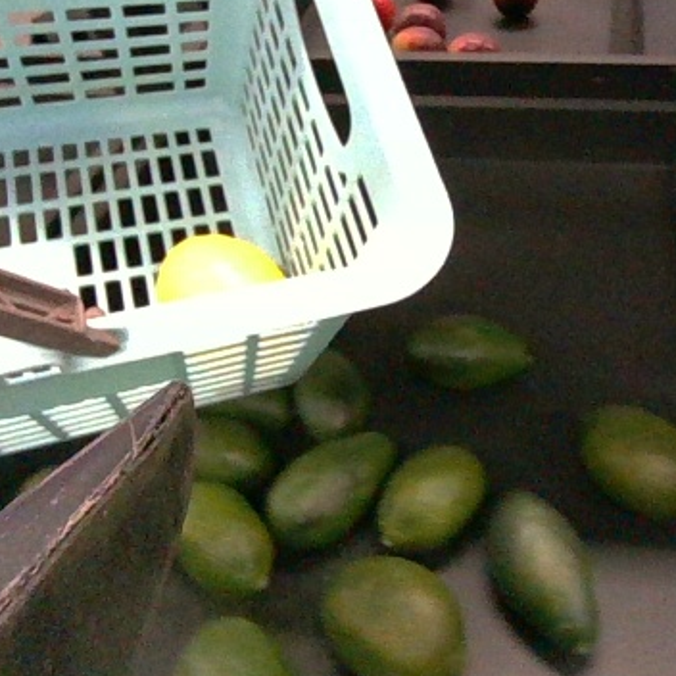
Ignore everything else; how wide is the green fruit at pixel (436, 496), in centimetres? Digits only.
7.7
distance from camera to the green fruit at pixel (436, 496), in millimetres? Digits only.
463
